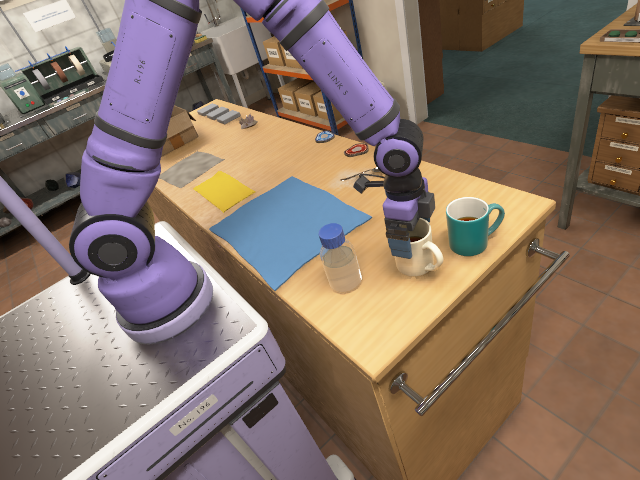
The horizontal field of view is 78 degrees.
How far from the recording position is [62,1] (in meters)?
3.221

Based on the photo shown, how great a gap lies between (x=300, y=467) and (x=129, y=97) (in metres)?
0.890

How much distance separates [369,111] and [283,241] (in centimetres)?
47.8

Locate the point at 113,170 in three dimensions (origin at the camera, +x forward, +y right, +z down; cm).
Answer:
(59.7, -31.0, -10.4)

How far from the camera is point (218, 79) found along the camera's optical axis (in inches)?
160.47

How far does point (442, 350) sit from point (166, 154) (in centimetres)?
135.4

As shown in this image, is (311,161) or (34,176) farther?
(34,176)

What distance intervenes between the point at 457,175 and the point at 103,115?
808mm

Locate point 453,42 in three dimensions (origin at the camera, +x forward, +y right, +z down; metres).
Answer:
(4.170, 1.399, -2.070)

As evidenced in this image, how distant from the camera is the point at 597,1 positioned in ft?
13.859

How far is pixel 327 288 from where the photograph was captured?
33.23 inches

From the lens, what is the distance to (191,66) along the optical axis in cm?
344.6

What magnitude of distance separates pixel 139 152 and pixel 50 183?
3.543 metres

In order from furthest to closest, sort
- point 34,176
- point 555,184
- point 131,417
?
point 34,176
point 555,184
point 131,417

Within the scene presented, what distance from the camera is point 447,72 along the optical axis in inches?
150.14

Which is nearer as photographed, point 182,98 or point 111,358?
point 111,358

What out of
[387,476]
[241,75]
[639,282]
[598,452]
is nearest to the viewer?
[387,476]

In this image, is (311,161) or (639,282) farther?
(639,282)

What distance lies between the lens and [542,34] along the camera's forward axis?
392.4 centimetres

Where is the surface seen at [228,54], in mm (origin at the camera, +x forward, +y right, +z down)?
(3612, -831, -1684)

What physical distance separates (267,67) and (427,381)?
3.409 meters

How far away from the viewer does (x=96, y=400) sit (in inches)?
26.98

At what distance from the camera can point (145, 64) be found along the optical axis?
1.775 ft
